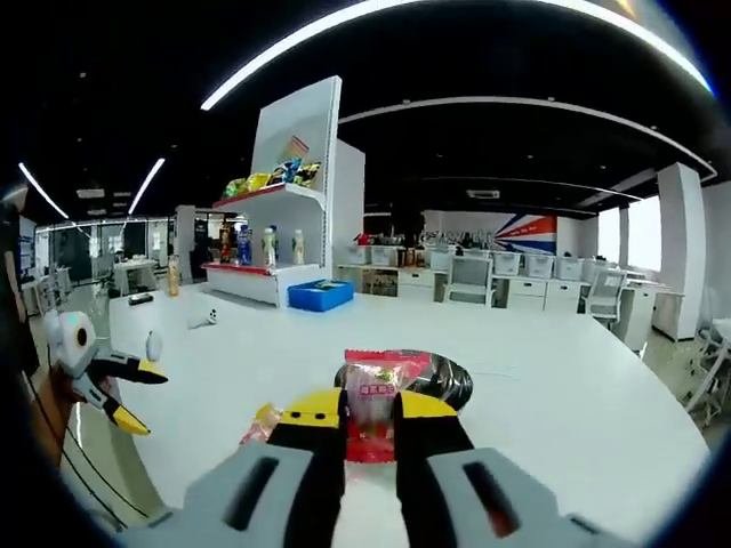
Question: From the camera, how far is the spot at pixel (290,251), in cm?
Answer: around 126.5 centimetres

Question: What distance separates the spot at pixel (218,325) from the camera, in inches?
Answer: around 27.9 inches

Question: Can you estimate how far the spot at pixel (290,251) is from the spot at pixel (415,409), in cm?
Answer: around 128.9 centimetres

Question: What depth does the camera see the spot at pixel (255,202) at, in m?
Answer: around 1.119 metres

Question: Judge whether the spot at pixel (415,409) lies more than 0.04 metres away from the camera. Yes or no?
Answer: yes

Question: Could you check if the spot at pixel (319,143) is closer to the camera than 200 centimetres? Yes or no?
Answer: yes

